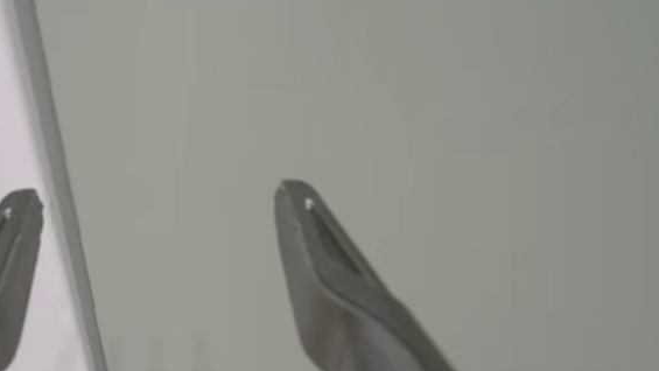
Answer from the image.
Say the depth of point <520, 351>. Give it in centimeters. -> 37.9 centimeters.
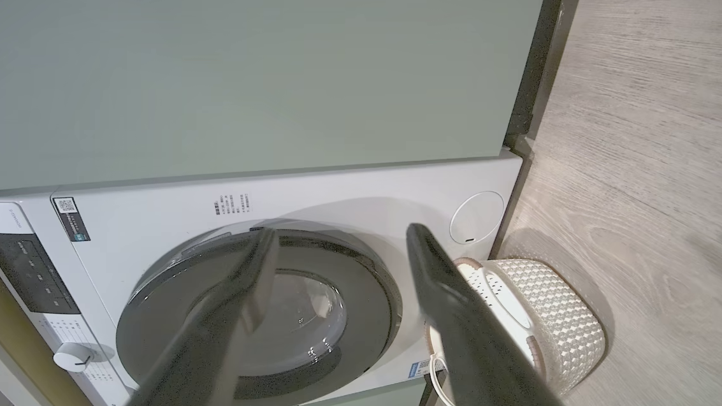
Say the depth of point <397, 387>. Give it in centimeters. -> 83.2 centimeters.
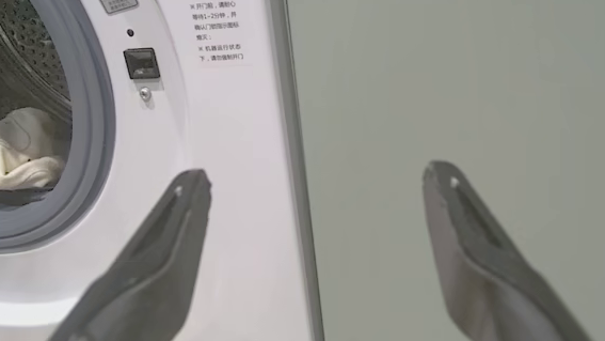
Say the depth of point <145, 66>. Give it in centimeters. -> 36.8 centimeters.
